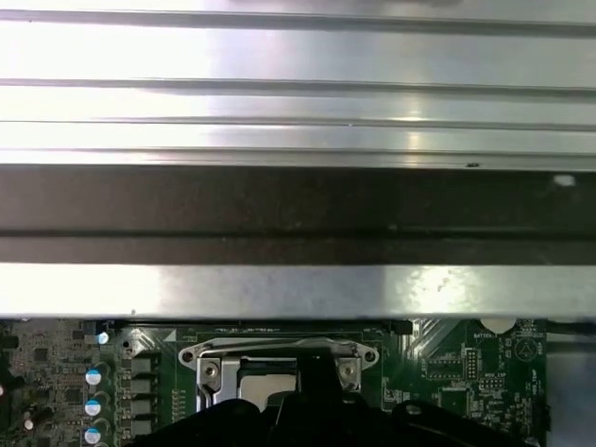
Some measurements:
<question>Tell me how far into the scene point 253,414 sits, measured from the camera. (in inches) No need to be exact. Format: JSON</question>
<answer>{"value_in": 4}</answer>
<question>Tell me how far into the scene point 405,294 sits, measured from the camera. (in inches) No need to be exact. Format: JSON</question>
<answer>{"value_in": 2}</answer>
<question>Tell me how far into the scene point 44,143 sits, measured from the camera. (in inches) No need to be exact. Format: JSON</question>
<answer>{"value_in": 9}</answer>
<question>Tell me how far into the scene point 408,61 sits, measured from the camera. (in inches) No need to be exact. Format: JSON</question>
<answer>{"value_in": 9}</answer>
<question>Tell me how far into the scene point 490,48 sits, measured from the camera. (in inches) No need to be exact. Format: JSON</question>
<answer>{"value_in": 9}</answer>
<question>Tell me how far into the scene point 87,100 sits, measured from the camera. (in inches) No need to be exact. Format: JSON</question>
<answer>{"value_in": 9}</answer>
